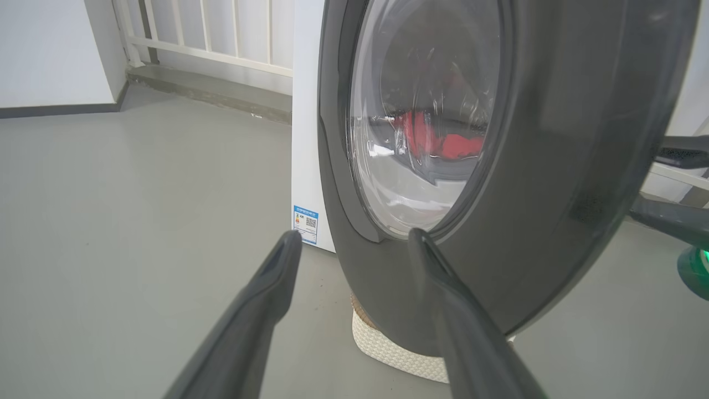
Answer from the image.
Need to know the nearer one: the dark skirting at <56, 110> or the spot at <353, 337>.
the spot at <353, 337>
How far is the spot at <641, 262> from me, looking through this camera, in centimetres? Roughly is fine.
around 85 cm
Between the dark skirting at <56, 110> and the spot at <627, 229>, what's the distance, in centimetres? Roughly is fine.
around 242 cm
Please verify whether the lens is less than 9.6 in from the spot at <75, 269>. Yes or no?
no
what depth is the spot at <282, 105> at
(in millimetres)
around 1263 mm
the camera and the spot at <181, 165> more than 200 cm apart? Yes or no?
no
